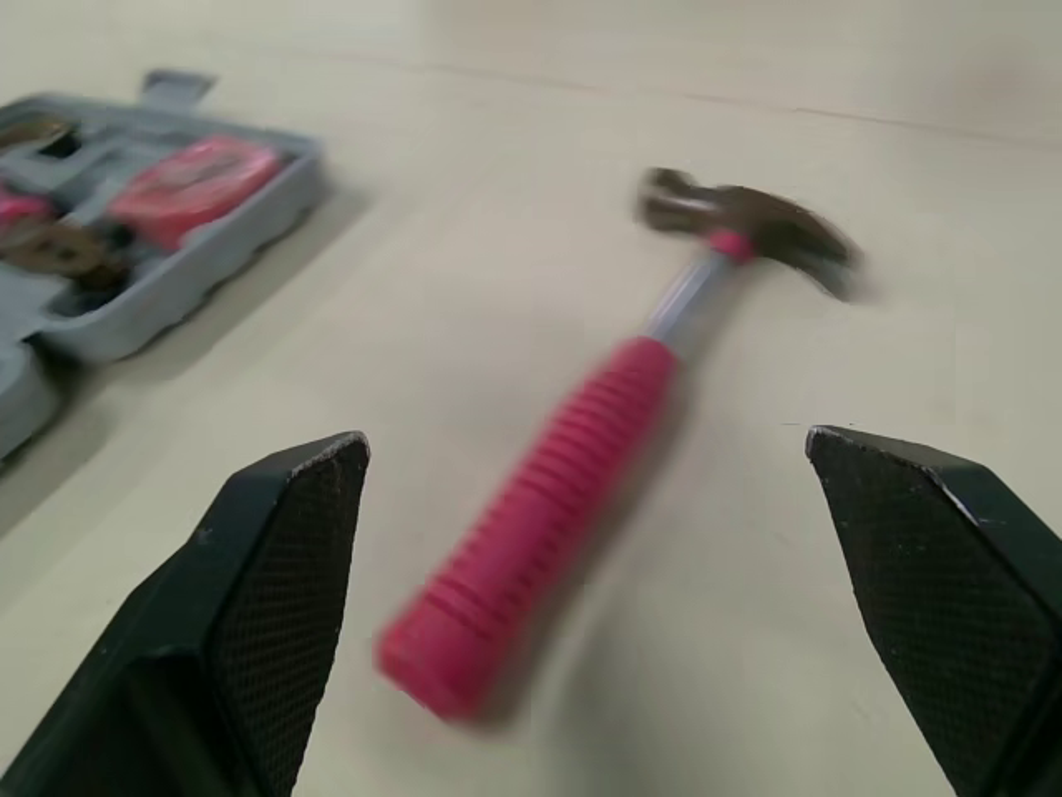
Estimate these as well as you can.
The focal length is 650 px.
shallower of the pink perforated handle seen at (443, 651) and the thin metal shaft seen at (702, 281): The pink perforated handle
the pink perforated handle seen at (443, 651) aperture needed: 0.8 inches
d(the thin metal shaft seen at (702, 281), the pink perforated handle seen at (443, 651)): 4.7 inches
